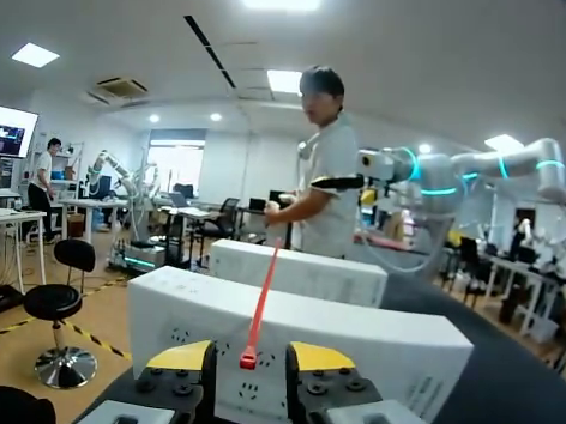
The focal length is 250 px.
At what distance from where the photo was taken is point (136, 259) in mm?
2334

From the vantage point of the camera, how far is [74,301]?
820mm

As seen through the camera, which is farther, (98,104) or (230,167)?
(230,167)

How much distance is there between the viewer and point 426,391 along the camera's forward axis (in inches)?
5.36

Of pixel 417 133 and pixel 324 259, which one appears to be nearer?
pixel 324 259

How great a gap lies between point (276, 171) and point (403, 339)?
5.192m

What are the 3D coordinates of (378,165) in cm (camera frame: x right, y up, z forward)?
(22.8, 11.2, 57.2)

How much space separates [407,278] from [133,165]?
614.1cm

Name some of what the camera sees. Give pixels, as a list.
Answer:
- red tape (264, 294)

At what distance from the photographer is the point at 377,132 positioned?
4.593 metres

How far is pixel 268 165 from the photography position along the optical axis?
524.5 centimetres

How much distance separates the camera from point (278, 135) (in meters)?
5.200

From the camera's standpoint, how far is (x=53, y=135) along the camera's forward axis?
289.9cm

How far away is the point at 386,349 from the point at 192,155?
18.535 feet

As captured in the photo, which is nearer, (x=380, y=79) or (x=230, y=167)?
(x=380, y=79)

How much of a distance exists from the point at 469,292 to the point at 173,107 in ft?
17.175

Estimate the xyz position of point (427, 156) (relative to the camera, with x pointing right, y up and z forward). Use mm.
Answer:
(391, 156, 595)

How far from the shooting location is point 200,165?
5.272 meters
